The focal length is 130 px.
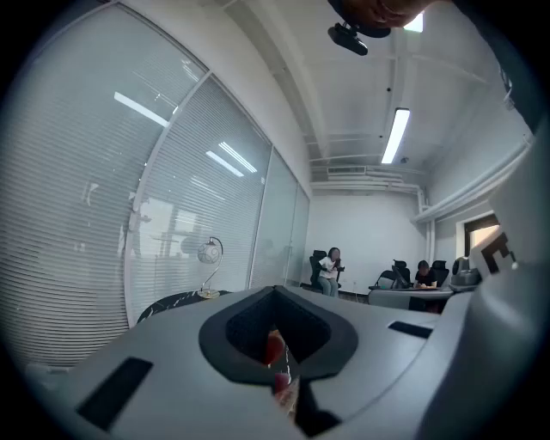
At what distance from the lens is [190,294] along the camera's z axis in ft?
2.263

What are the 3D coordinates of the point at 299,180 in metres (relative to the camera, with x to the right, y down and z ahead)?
(0.487, -0.804, 2.498)

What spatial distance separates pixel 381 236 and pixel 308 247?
1818 mm

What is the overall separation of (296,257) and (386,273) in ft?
6.733

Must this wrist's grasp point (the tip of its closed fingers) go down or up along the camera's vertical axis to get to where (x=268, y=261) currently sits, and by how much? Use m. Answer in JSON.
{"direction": "down", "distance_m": 0.487}

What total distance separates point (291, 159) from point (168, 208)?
2.027m

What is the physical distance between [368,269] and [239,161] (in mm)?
3322

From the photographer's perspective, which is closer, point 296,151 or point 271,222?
point 271,222

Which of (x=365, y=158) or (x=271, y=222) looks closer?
(x=271, y=222)

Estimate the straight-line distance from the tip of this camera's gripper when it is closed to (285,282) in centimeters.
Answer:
234.2

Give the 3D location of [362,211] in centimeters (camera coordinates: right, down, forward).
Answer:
(217.6, -21.0, 288.3)

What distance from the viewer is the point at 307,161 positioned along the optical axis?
2963mm

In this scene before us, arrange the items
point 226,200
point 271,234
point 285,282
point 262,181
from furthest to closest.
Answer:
point 285,282 → point 271,234 → point 262,181 → point 226,200

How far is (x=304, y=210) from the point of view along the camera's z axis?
2.964m

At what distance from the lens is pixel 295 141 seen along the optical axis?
2259 mm

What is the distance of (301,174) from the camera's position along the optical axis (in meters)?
2.597

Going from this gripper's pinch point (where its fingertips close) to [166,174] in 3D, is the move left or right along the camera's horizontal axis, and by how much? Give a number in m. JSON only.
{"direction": "left", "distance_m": 0.649}

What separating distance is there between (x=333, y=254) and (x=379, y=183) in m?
1.991

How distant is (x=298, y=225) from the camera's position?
2.636 m

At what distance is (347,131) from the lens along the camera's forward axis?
2145 mm

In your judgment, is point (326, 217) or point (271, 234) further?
point (326, 217)

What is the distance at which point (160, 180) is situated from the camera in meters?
0.582

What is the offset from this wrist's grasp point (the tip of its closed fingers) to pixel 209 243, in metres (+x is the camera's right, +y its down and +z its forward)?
(-0.410, 0.090, 0.626)

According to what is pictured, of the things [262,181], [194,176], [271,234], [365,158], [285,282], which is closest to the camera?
[194,176]

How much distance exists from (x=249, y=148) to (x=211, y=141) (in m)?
0.465

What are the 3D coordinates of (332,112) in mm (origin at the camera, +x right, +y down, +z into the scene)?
(1053, -2001, 1868)

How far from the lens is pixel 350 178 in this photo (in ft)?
8.934
